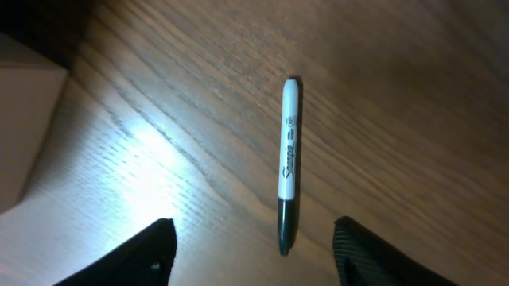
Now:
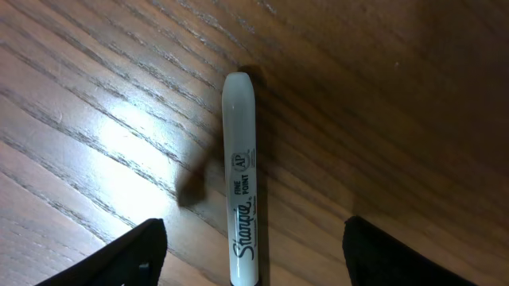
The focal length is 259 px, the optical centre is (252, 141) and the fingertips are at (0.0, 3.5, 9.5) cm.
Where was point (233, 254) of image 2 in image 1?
[282, 176]
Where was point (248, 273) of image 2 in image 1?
[290, 189]
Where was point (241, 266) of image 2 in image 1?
[286, 183]
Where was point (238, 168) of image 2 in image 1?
[289, 125]
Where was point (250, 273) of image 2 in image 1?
[291, 189]
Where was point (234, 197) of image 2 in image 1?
[286, 141]
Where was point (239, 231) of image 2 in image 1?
[287, 161]
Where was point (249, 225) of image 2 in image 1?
[292, 158]
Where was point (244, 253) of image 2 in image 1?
[289, 175]
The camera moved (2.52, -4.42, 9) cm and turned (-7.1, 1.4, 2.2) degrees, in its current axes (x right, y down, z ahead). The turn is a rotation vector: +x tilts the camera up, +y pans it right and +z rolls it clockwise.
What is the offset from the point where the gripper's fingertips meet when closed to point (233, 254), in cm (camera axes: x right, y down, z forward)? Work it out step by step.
In image 1: (282, 176)
Lens distortion: small
Without the rotation = (282, 176) rotated by (7.1, -1.4, -2.2) degrees = (276, 143)
Shift in y = 143 − 254 = -111 px
Pixels from centre = 143 − 141 = 2 px
Depth = (focal length × move down − pixels from centre × move ahead) / shift = (259 × (-4.42) − 2 × 9) / (-111) = (-1144.78 − 18) / (-111) = -1162.78 / (-111) = 10.5 cm
Right of the camera = (x − centre x) × depth / focal length = (233 − 252) × 10.5 / 259 = -0.8 cm
Down from the camera = (y − centre y) × depth / focal length = (254 − 141) × 10.5 / 259 = 4.6 cm
From the fingertips = (right, down, depth) − fingertips = (-0.8, 4.6, 10.5) − (0.0, 3.5, 9.5) = (-0.8, 1.1, 1.0) cm
Between the fingers? maybe
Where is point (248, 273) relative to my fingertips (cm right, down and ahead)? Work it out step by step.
In image 1: (290, 189)
Lens distortion: small
Without the rotation = (290, 189) rotated by (7.1, -1.4, -2.2) degrees = (284, 155)
Shift in y = 155 − 273 = -118 px
Pixels from centre = 155 − 141 = 14 px
Depth = (focal length × move down − pixels from centre × move ahead) / shift = (259 × (-4.42) − 14 × 9) / (-118) = (-1144.78 − 126) / (-118) = -1270.78 / (-118) = 10.8 cm
Right of the camera = (x − centre x) × depth / focal length = (248 − 252) × 10.8 / 259 = -0.2 cm
Down from the camera = (y − centre y) × depth / focal length = (273 − 141) × 10.8 / 259 = 5.5 cm
From the fingertips = (right, down, depth) − fingertips = (-0.2, 5.5, 10.8) − (0.0, 3.5, 9.5) = (-0.2, 2.0, 1.3) cm
Between the fingers? no
